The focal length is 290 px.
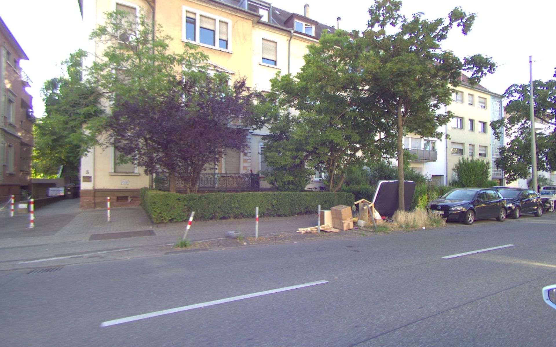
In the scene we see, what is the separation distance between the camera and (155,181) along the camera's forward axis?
13.6m

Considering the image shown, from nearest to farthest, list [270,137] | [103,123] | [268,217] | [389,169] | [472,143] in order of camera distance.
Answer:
[103,123] → [268,217] → [270,137] → [389,169] → [472,143]

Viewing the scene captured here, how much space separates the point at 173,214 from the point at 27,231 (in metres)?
4.12

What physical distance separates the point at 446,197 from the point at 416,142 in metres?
17.1

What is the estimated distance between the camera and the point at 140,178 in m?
16.3

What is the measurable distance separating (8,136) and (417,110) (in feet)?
89.4

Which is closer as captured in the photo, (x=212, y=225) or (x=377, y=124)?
(x=212, y=225)

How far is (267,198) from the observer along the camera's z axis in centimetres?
1182

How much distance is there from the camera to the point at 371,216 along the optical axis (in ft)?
35.1

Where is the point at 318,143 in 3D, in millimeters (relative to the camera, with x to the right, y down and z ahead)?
(1963, -1586, 14574)

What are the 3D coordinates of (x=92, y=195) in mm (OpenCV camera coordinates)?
(-9935, 988, 15127)

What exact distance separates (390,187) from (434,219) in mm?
2330

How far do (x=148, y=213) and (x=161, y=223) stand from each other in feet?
2.62

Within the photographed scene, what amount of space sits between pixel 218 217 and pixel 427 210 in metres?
8.80

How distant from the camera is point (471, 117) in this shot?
107 ft

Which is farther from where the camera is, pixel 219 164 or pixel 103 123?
pixel 219 164

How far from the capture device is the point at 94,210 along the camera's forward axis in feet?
44.6

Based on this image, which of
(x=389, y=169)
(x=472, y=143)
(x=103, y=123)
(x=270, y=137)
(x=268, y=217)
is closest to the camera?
(x=103, y=123)

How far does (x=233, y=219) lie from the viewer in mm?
11132

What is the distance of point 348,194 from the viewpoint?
1422cm

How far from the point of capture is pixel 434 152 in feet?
95.7

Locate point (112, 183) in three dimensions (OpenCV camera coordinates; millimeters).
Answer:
(-9200, 404, 15640)
